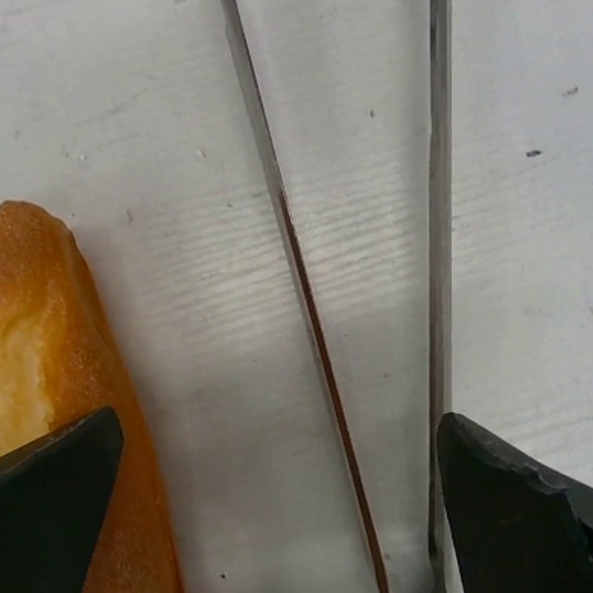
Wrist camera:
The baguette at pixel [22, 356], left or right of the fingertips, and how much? 6.0 centimetres to the left
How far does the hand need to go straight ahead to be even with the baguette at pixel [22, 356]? 0.8 centimetres
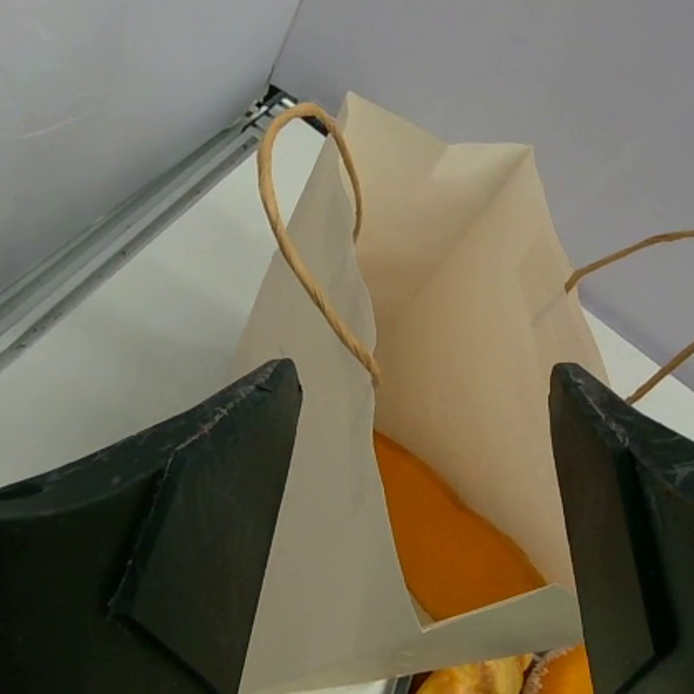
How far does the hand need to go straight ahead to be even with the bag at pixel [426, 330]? 21.3 centimetres
